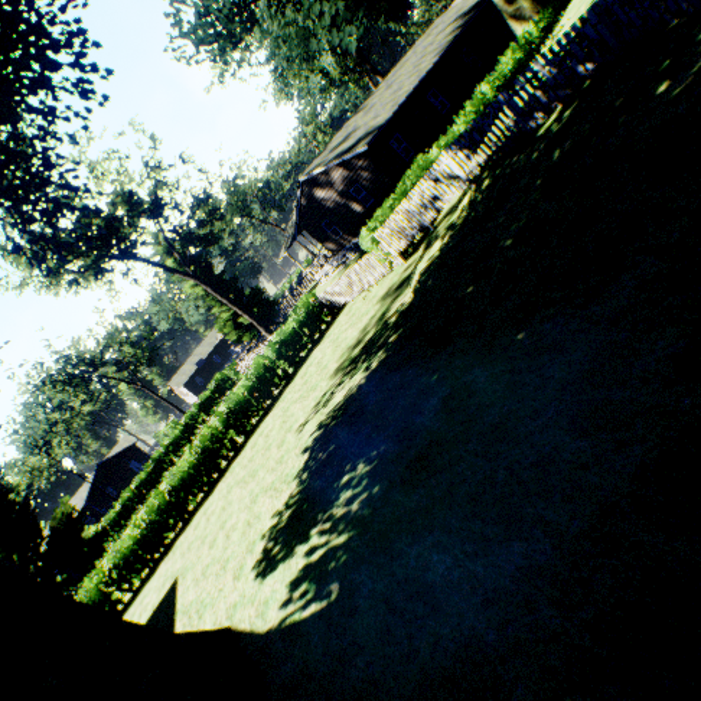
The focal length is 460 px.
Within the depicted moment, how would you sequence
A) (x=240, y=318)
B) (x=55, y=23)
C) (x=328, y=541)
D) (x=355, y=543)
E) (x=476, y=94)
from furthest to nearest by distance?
(x=240, y=318)
(x=476, y=94)
(x=55, y=23)
(x=328, y=541)
(x=355, y=543)

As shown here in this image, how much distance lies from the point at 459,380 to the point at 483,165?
8.39m

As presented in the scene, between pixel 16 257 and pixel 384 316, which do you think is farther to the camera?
pixel 16 257

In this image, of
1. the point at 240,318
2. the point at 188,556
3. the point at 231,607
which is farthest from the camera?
the point at 240,318

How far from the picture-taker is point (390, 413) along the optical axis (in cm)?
1031

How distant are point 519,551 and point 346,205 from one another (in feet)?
102

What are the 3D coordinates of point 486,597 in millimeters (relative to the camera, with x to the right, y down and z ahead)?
(1443, 2650, 4822)

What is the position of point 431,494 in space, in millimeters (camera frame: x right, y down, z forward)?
(1216, 2194, 6918)

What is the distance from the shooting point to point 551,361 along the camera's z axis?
22.9 ft

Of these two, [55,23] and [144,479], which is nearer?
[55,23]

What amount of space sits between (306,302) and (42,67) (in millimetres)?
15560

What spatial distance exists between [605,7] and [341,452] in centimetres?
1069

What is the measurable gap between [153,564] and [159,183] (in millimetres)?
30477

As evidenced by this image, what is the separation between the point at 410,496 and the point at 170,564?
1385cm

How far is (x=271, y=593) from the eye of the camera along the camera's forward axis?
28.4 ft

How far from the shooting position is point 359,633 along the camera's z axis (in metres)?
5.90

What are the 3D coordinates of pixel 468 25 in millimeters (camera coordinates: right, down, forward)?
(8064, -22595, 35559)

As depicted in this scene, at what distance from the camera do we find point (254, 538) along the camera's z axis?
1156cm

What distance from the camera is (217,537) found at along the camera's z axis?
14.4 meters

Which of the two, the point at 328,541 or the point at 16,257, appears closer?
the point at 328,541

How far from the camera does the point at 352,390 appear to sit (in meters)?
13.7

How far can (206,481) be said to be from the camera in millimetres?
20781

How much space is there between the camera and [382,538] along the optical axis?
23.2 ft
